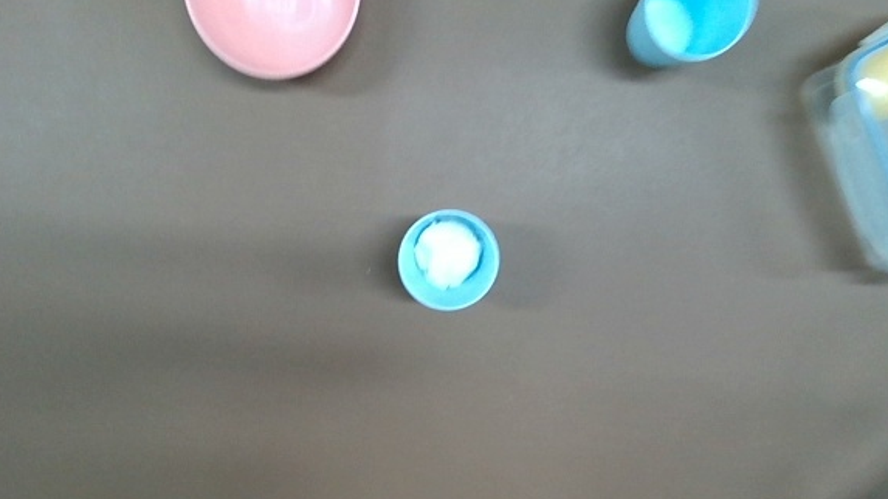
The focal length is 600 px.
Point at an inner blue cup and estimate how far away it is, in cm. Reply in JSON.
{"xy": [444, 299], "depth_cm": 52.3}
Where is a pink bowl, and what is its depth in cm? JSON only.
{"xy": [271, 2], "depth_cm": 48.8}
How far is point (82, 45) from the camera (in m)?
0.51
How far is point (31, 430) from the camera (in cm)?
58.3
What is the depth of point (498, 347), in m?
0.56
